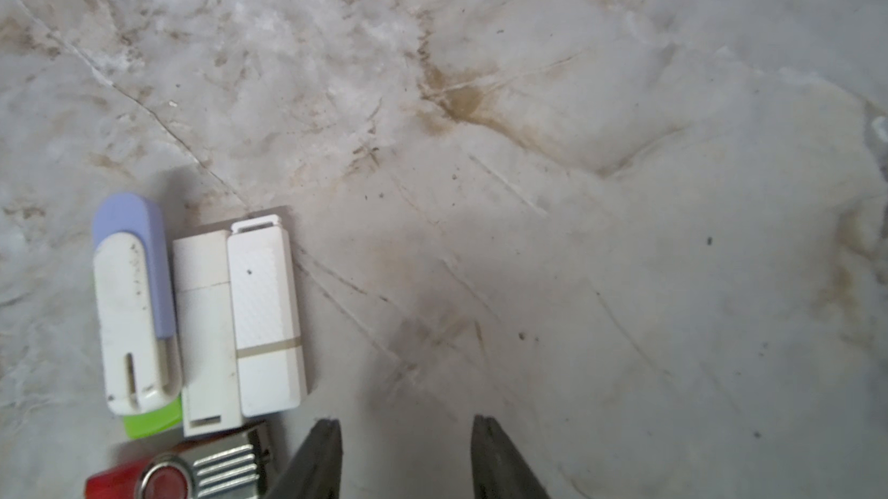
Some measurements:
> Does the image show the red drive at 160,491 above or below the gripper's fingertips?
below
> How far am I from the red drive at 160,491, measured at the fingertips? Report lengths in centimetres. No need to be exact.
roughly 7 cm
